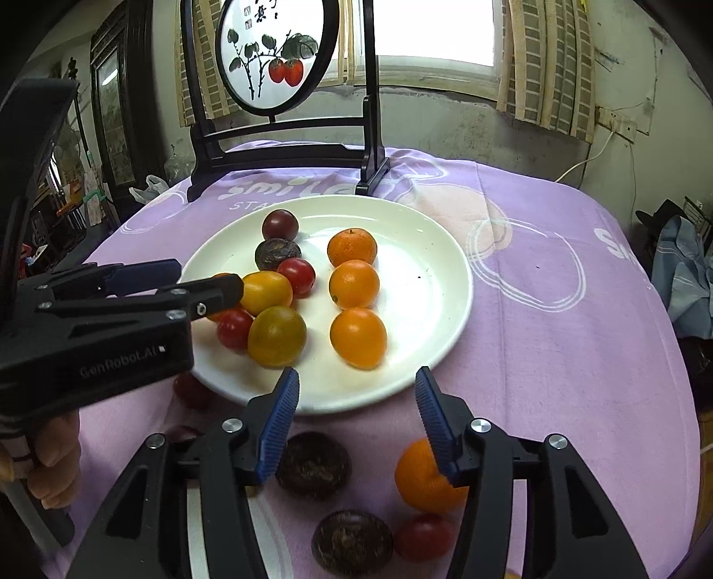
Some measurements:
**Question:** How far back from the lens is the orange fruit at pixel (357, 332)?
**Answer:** It's roughly 16.9 cm from the lens.

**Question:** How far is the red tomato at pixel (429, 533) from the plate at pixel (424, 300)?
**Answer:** Around 17.3 cm, point to point.

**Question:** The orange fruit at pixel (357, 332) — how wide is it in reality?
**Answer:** Looks like 4.0 cm.

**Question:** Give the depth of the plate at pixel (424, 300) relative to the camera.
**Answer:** Somewhere near 22.3 cm.

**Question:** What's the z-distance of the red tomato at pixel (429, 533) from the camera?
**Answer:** Approximately 9.5 cm.

